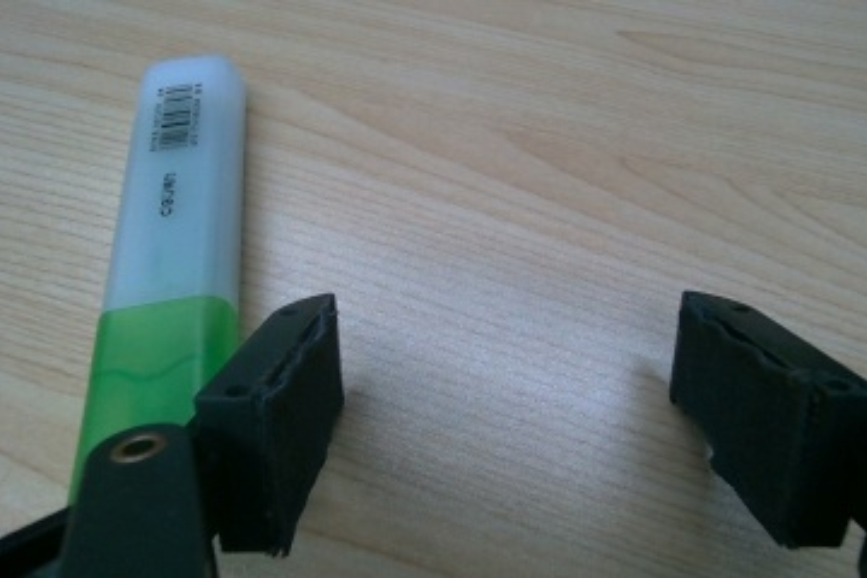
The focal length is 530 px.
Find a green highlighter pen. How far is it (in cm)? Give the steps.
Location: (167, 343)
Endpoints: (111, 272), (237, 293)
Span in pixels = sqrt((237 - 111)^2 + (293 - 272)^2) = 128 px
Real span: about 2.4 cm
Distance = focal length * real span / span in pixels = 530 * 2.4 / 128 = 9.9 cm
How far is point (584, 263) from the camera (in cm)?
12.2
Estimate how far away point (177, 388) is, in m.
0.090
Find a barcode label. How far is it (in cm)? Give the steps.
Location: (177, 111)
Endpoints: (156, 116), (199, 119)
Span in pixels = sqrt((199 - 156)^2 + (119 - 116)^2) = 43 px
Real span: about 1.1 cm
Distance = focal length * real span / span in pixels = 530 * 1.1 / 43 = 13.6 cm
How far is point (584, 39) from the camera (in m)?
0.164
